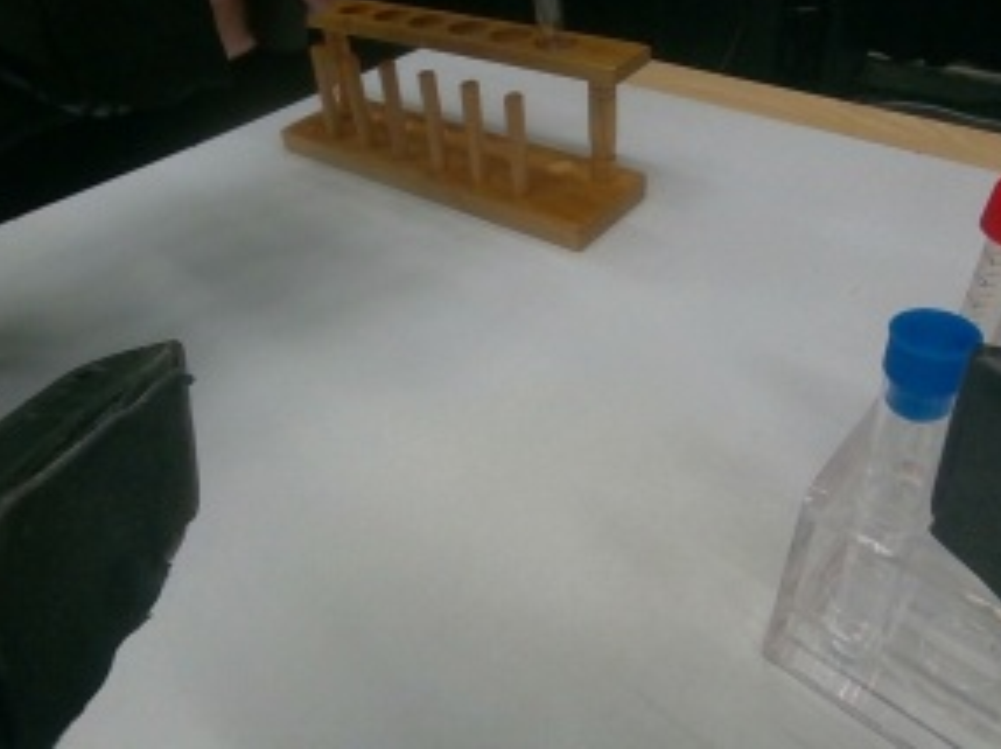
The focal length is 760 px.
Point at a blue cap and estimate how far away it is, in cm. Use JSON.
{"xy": [932, 337], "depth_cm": 14.8}
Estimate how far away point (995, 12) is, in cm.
182.6
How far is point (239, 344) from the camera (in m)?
0.35
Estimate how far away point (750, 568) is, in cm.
24.2
